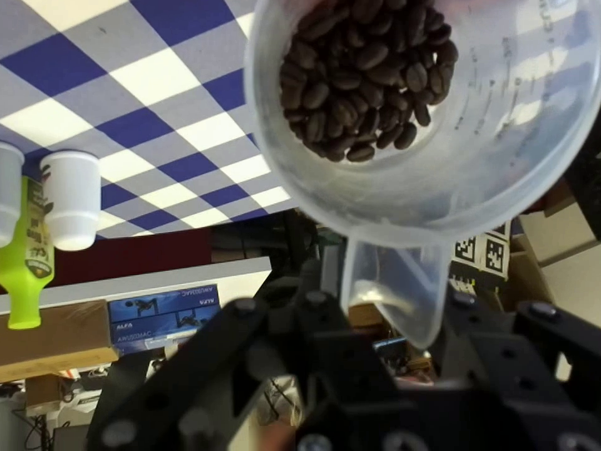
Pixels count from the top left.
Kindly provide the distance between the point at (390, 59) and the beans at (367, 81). around 1.2 cm
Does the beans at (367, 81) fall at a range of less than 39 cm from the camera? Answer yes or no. yes
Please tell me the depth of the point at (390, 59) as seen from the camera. around 18.4 cm
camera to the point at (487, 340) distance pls around 10.6 cm
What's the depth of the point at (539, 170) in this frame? around 14.3 cm
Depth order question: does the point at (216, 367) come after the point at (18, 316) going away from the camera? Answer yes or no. no
